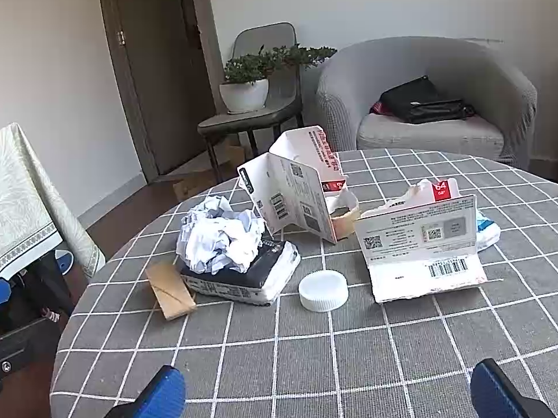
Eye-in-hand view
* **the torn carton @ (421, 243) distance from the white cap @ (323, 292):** 7 centimetres
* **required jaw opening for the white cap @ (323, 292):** 3 centimetres
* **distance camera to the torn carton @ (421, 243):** 22 centimetres
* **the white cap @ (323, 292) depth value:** 22 centimetres
